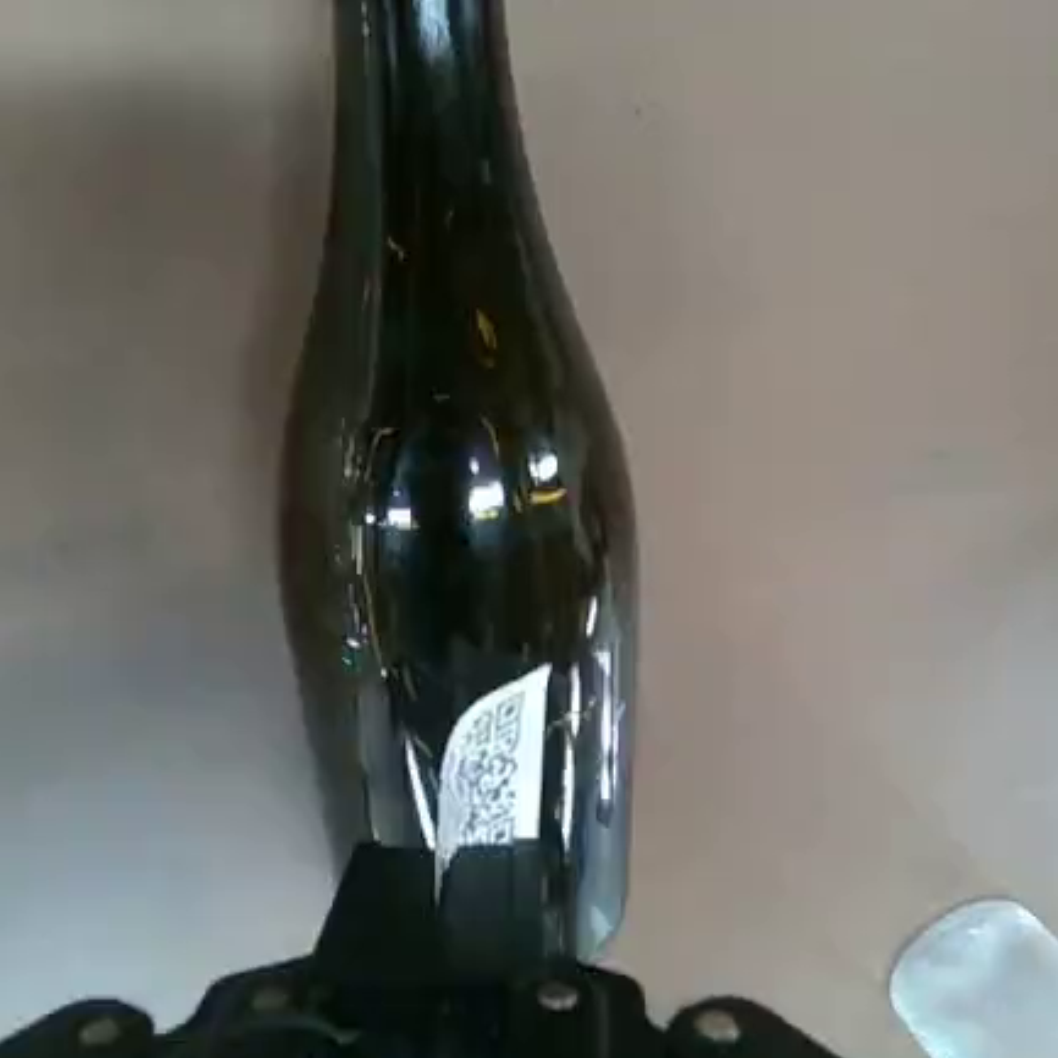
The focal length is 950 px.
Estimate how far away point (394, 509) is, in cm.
18.9
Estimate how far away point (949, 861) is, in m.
0.453
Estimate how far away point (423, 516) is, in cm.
18.8
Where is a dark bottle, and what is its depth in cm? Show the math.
Location: (458, 509)
Opposite edges: (284, 476), (626, 476)
Span in pixels = 626 - 284 = 342 px
Real span ≈ 7.3 cm
Distance from the camera = focal length × real span / span in pixels = 950 × 7.3 / 342 = 20.3 cm
